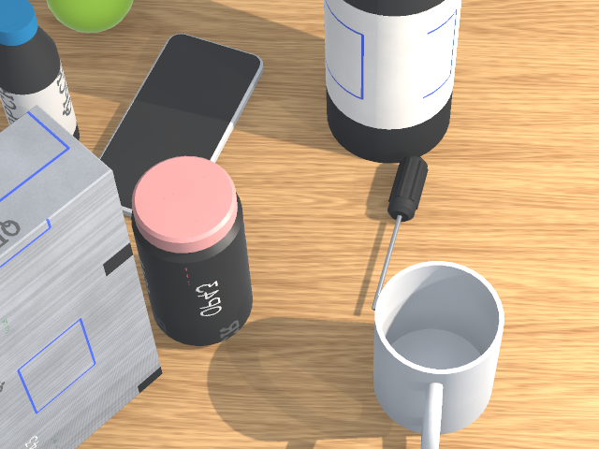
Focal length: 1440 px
Can you estimate how far the jar at pixel (193, 250) is from the point at (45, 18)? Roughly is fine. Around 33 centimeters, point to point.
i need the depth for the mug at pixel (436, 336)
Roughly is fine. About 92 centimeters from the camera.
How far apart, point to point, are the phone at pixel (181, 108) and the bottle at pixel (31, 67)? Roughly is fine. The distance is about 13 centimeters.
Depth to the jar at pixel (193, 250), please. Roughly is fine. It's about 83 centimeters away.
Need depth of the phone at pixel (181, 108) from the camera. Roughly is fine. Roughly 102 centimeters from the viewpoint.
